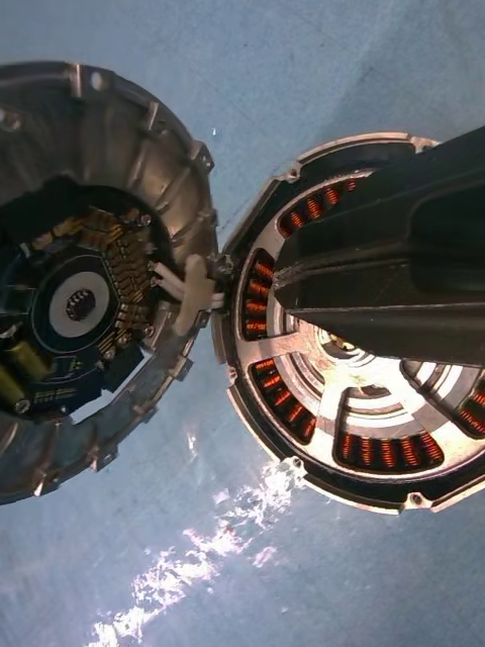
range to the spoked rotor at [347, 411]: 11 centimetres
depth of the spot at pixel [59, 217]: 8 centimetres
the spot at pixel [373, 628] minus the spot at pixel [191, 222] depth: 5 centimetres
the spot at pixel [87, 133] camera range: 7 centimetres
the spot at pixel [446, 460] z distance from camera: 10 centimetres
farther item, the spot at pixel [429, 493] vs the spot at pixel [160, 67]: the spot at pixel [160, 67]
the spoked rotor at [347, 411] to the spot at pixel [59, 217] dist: 8 centimetres
